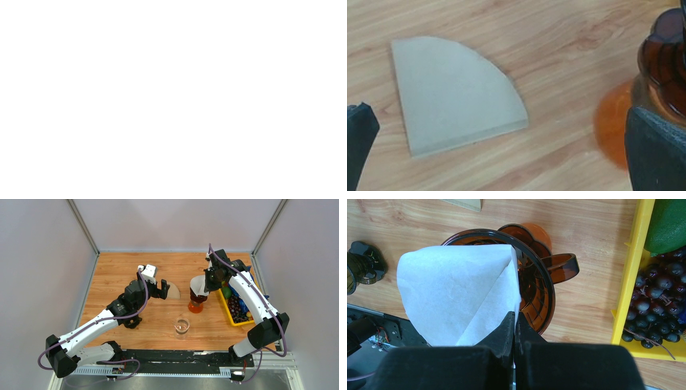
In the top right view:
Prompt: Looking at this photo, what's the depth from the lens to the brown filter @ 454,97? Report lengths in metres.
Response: 0.428 m.

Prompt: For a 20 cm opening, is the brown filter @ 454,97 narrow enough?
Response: Yep.

